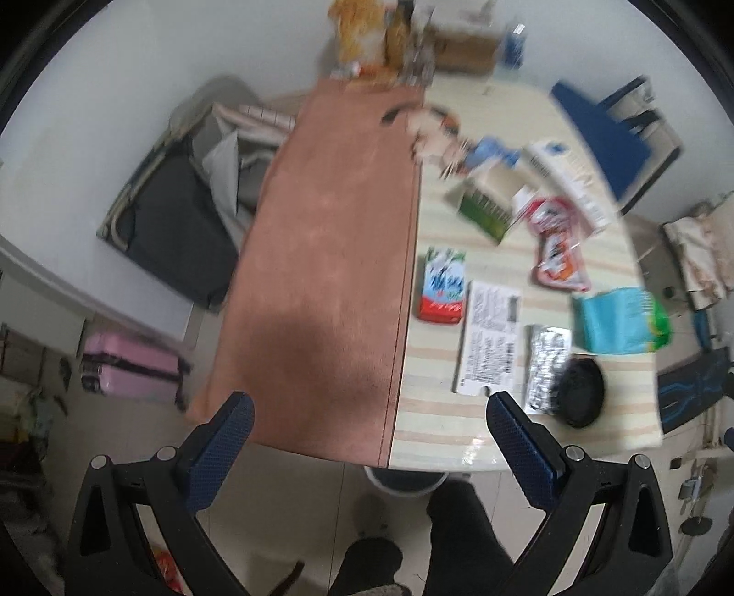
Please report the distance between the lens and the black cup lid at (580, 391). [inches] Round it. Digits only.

11

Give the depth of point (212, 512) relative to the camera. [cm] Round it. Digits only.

85

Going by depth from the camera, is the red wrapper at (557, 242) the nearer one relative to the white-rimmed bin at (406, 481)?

yes

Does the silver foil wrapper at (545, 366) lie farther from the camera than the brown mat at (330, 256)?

no

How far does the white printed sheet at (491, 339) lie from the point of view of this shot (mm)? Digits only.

320

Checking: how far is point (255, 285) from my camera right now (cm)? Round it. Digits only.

39

